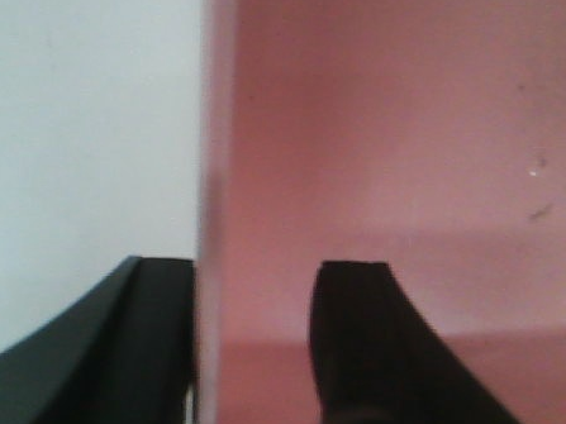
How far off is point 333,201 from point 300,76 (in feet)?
0.132

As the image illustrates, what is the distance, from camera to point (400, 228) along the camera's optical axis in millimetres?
195

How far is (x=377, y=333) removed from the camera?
0.093m

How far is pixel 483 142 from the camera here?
0.186 m

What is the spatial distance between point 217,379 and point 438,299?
85 millimetres

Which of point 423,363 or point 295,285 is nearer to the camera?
point 423,363

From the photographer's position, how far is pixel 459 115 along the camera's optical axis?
18.2cm

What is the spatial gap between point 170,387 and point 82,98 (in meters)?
0.134

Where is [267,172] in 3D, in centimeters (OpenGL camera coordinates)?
(-0.4, 1.2, -18.4)

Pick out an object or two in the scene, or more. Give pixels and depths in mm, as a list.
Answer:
- pink box (426, 84): 177 mm

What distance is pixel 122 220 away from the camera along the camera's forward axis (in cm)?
21.2

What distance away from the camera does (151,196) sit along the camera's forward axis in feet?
0.697

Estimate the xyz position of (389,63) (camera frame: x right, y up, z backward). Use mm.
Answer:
(30, 42, -175)

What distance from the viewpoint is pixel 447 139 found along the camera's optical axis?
184 millimetres

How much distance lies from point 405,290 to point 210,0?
0.116 m

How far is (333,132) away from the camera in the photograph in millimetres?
182

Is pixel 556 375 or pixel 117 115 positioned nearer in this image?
pixel 117 115
